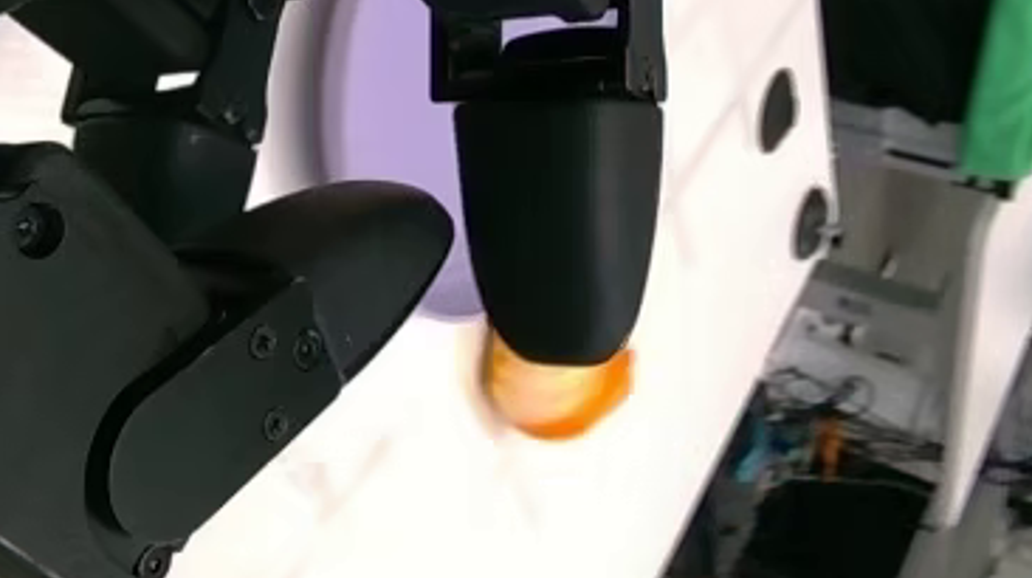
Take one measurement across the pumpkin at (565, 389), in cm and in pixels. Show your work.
Real size ≈ 7.0 cm
Endpoints: (479, 377), (624, 398)
Apparent size = sqrt((624 - 479)^2 + (398 - 377)^2) = 147 px
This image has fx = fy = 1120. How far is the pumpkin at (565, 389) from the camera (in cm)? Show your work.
Distance = focal length * real size / apparent size = 1120 * 7.0 / 147 = 53.3 cm
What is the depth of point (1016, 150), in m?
1.059
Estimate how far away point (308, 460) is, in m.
0.416
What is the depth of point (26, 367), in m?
0.081
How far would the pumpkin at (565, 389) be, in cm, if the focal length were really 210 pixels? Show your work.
Distance = focal length * real size / apparent size = 210 * 7.0 / 147 = 10.0 cm
